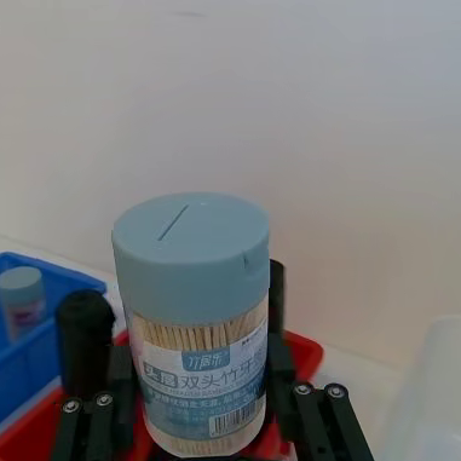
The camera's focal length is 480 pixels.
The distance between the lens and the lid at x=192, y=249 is 0.125m.
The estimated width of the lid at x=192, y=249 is 0.042m.
